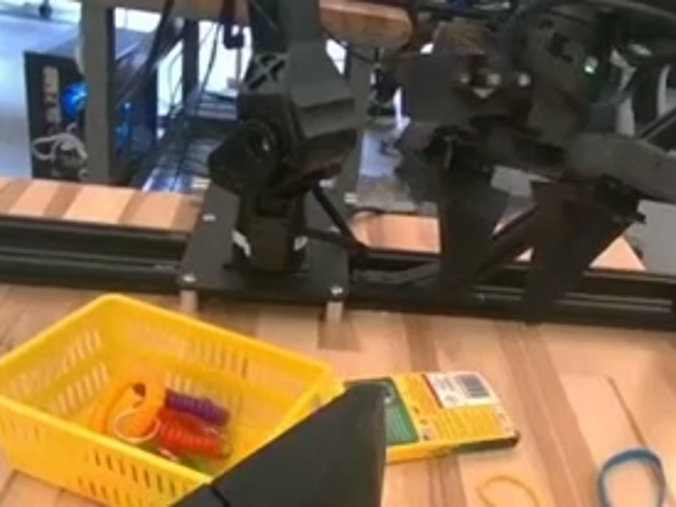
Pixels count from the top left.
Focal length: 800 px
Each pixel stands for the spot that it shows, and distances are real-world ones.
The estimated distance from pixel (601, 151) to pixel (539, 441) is 0.232 meters.
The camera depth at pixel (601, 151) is 0.343 meters.
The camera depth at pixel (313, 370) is 0.464 meters.
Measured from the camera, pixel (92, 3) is 1.856 meters away.
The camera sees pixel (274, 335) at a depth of 0.589 meters.
